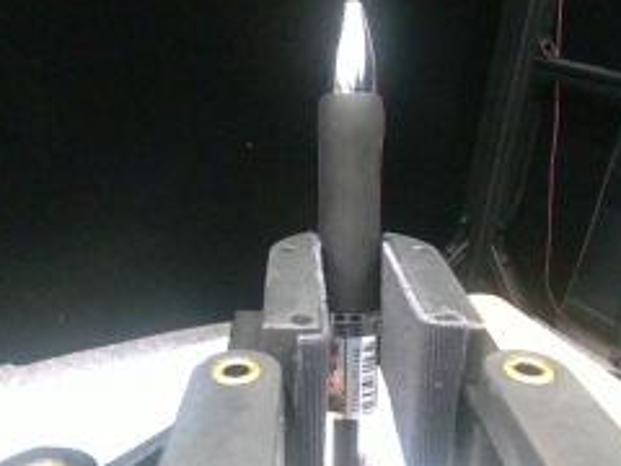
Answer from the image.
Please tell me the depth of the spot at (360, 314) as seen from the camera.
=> ~11.2cm.
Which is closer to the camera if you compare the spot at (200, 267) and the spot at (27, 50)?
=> The spot at (27, 50).
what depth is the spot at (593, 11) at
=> ~120.6cm.
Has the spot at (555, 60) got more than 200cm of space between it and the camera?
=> No.
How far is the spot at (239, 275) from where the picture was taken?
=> ~128.0cm.
